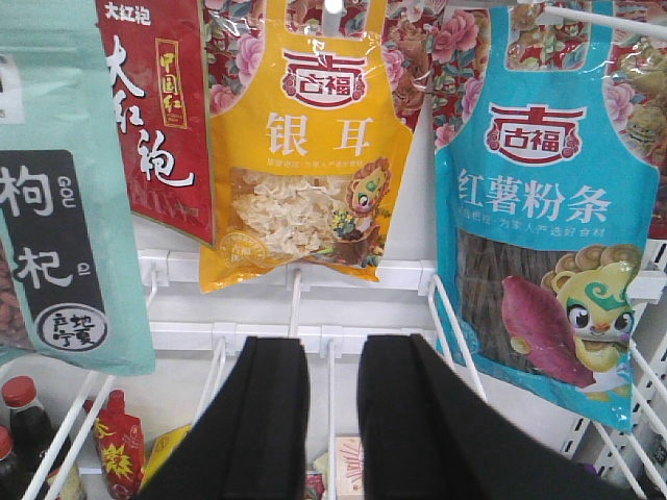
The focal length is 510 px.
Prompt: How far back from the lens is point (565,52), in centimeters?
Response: Around 38.1 centimeters.

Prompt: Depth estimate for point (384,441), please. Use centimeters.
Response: Close to 8.3 centimeters.

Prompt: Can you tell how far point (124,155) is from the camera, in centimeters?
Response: About 44.6 centimeters.

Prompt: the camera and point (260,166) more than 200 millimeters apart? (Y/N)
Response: Y

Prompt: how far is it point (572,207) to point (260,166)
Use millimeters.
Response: Straight line: 250 millimeters.

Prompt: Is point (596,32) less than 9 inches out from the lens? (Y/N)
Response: N

